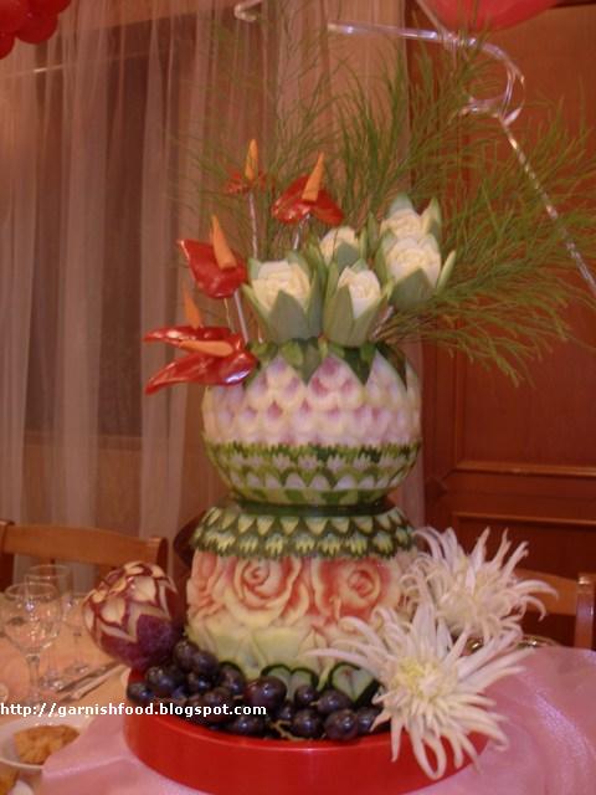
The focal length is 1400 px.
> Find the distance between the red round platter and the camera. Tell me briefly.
About 1.21 m.
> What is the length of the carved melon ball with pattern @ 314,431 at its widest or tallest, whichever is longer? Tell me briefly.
Maybe 0.20 m.
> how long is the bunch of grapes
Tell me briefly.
Estimated 0.23 m.
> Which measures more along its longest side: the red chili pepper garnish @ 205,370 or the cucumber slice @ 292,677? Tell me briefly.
The red chili pepper garnish, in real size.
